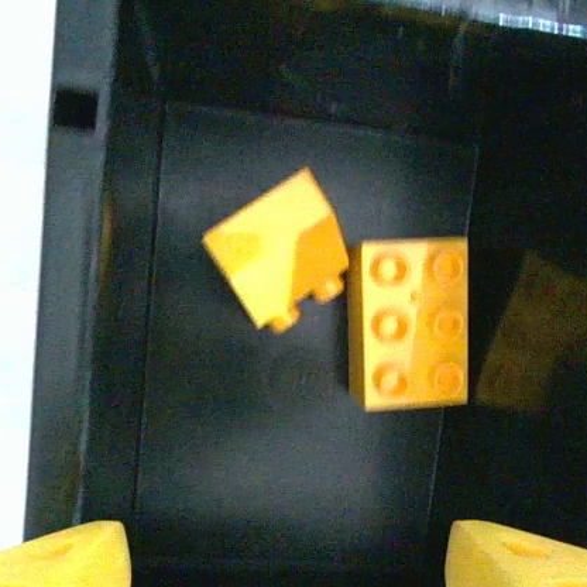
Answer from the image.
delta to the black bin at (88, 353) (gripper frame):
Left 3.5 centimeters / up 2.8 centimeters / forward 1.9 centimeters.
